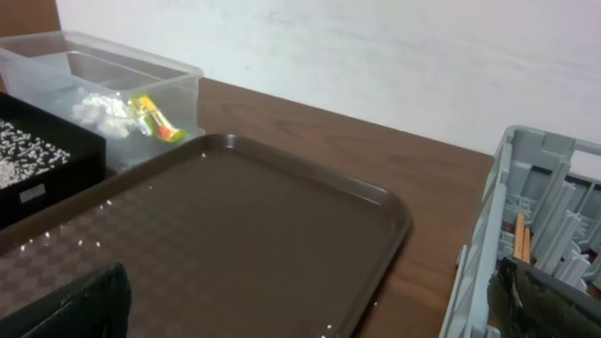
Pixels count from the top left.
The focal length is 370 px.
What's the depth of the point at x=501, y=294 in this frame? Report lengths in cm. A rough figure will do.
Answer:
9
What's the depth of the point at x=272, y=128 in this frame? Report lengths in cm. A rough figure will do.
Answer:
59
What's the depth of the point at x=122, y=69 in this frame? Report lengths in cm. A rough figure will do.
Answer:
57
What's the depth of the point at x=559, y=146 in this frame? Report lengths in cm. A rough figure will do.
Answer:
40
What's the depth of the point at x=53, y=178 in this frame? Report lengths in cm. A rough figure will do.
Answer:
37
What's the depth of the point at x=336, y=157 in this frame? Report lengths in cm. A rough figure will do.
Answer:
53
